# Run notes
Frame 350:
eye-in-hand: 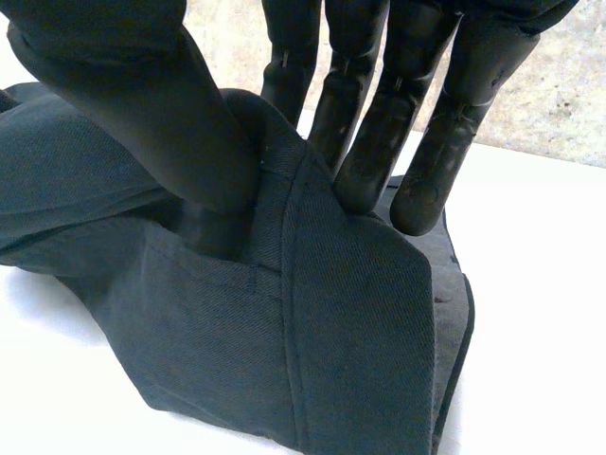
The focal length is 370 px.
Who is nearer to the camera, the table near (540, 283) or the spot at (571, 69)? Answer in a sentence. In this photo, of the table near (540, 283) and the spot at (571, 69), the one closer to the camera is the table near (540, 283).
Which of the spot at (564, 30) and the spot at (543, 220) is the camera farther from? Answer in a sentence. Between the spot at (564, 30) and the spot at (543, 220), the greater distance from the camera belongs to the spot at (564, 30).
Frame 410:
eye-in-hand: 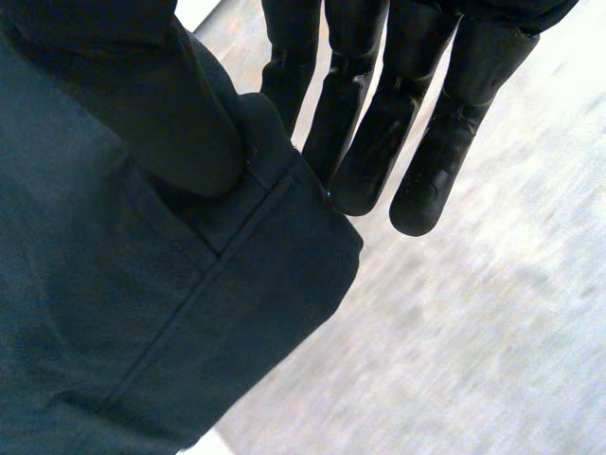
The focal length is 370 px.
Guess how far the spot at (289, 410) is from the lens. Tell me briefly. The spot at (289, 410) is at a depth of 25.0 inches.
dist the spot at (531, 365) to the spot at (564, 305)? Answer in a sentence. The spot at (531, 365) and the spot at (564, 305) are 4.1 inches apart.
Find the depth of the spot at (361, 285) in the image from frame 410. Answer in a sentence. The camera's distance to the spot at (361, 285) in the image from frame 410 comes out to 25.6 inches.
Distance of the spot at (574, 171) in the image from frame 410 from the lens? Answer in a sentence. The spot at (574, 171) in the image from frame 410 lies at roughly 23.1 inches from the camera.
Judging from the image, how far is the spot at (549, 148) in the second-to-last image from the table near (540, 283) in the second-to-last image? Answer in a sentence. The distance separating the spot at (549, 148) in the second-to-last image and the table near (540, 283) in the second-to-last image is roughly 12.6 inches.
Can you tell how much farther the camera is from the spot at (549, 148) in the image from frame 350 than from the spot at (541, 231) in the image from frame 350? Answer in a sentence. Compared with the spot at (541, 231) in the image from frame 350, the spot at (549, 148) in the image from frame 350 is farther from the lens by 6.4 inches.
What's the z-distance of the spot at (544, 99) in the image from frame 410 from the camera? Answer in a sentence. Along the camera's viewing axis, the spot at (544, 99) in the image from frame 410 is 24.4 inches out.
